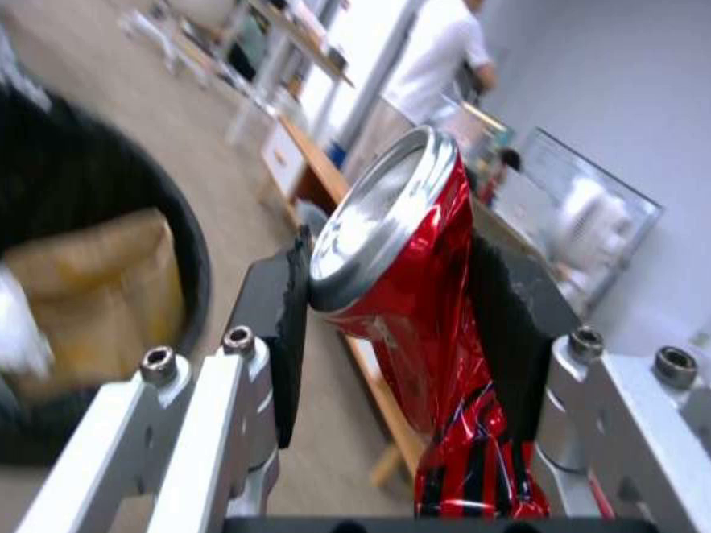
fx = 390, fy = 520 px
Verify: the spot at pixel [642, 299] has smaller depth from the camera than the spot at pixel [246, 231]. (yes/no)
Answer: no
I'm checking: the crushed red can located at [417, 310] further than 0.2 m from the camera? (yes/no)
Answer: no
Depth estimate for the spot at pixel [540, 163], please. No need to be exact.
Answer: 4.3 m
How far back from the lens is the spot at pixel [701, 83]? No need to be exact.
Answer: 3.4 m
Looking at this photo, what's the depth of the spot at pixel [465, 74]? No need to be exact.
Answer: 2.4 m
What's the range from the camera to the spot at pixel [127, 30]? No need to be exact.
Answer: 2.8 m
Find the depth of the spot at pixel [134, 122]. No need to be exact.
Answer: 1.8 m
